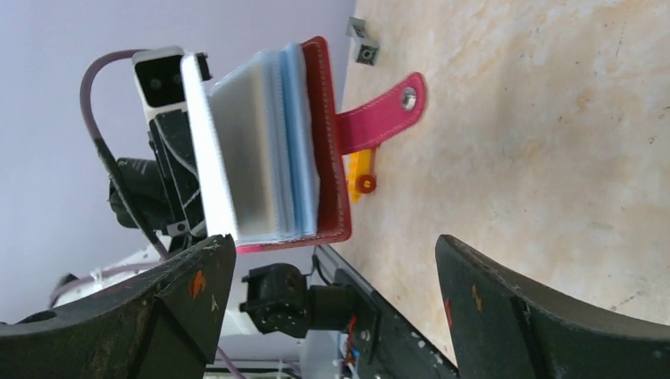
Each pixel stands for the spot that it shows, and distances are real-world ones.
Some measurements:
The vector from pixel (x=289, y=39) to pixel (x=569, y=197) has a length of 27.7 inches.
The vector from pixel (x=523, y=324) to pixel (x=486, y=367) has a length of 1.0 inches.
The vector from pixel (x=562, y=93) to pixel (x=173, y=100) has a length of 11.8 inches.
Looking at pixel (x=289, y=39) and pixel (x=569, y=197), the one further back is pixel (x=289, y=39).
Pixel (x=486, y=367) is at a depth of 3.8 inches.
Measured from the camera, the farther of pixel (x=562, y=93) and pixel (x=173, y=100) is pixel (x=173, y=100).
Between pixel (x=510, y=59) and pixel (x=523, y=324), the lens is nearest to pixel (x=523, y=324).
